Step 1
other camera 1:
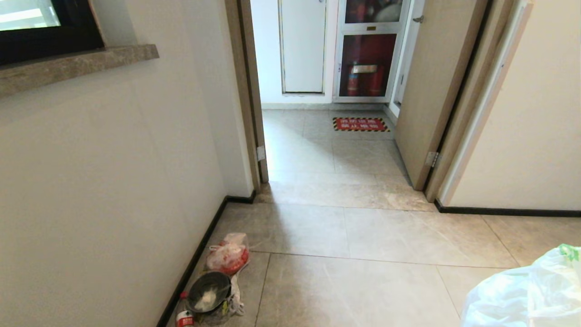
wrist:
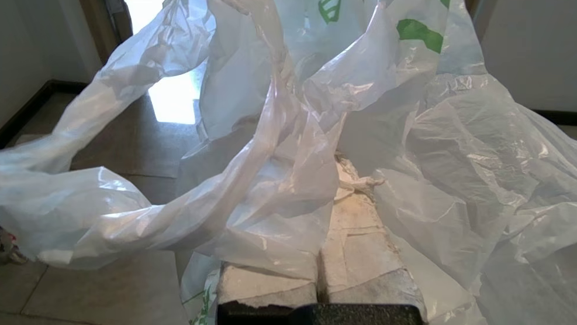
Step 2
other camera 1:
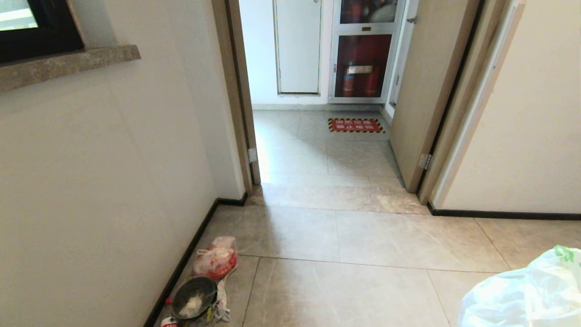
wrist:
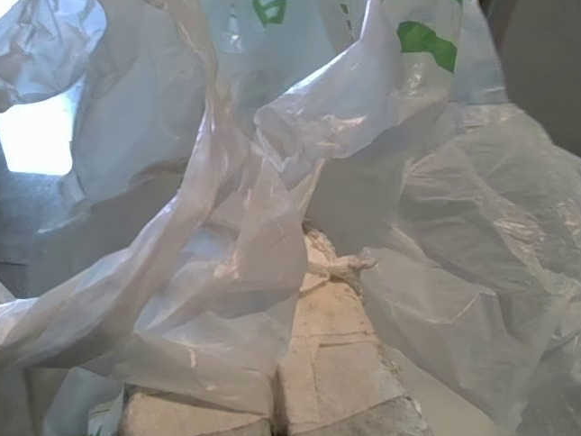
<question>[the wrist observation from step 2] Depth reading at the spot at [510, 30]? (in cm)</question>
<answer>108.8</answer>
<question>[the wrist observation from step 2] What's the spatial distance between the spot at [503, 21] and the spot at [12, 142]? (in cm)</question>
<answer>100.0</answer>
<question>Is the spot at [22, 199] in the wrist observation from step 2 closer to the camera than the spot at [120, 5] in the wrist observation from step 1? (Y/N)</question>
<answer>Y.</answer>
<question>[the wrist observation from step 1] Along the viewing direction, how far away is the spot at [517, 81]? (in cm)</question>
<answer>116.0</answer>
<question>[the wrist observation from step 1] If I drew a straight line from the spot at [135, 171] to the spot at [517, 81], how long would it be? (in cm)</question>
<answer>115.4</answer>
